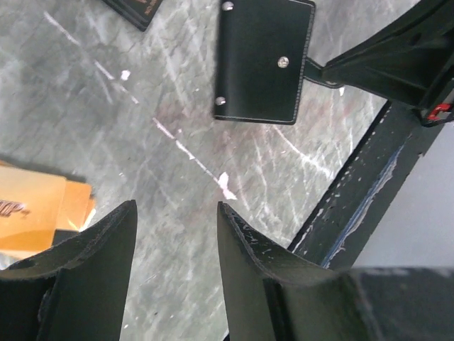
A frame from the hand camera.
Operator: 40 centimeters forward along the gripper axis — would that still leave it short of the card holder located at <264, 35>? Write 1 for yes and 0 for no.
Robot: 0
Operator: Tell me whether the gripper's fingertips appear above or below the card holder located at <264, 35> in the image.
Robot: below
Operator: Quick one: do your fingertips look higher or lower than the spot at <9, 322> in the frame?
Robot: higher
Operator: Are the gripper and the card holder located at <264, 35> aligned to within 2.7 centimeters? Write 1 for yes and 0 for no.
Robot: 0
